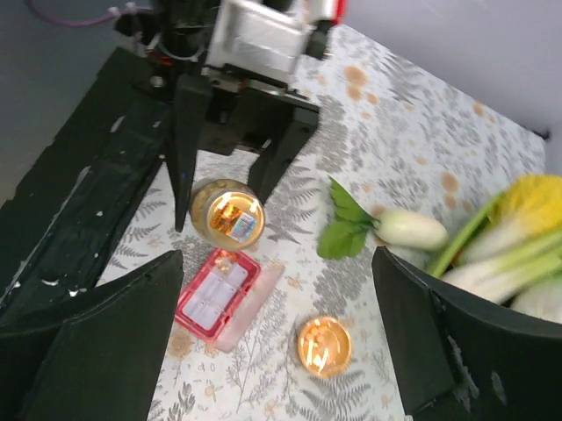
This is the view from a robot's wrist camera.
[request] From this vantage point, how far off is the pill box at (x=215, y=294)?
(A) 43.1 cm
(B) 22.3 cm
[reply] A
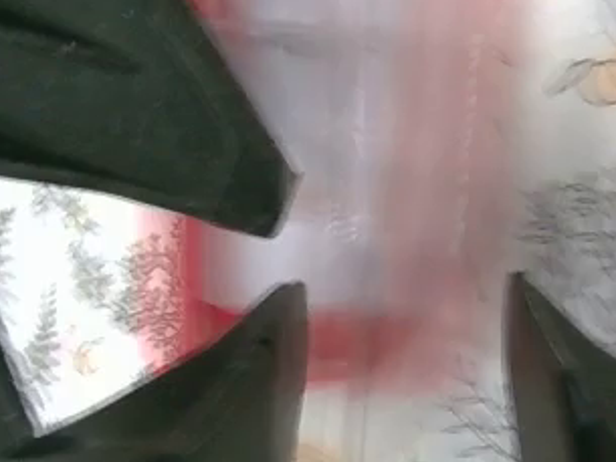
[request] From this vantage point, how far off is the container at (x=342, y=87)?
(A) 10.2 cm
(B) 18.5 cm
(C) 33.7 cm
[reply] B
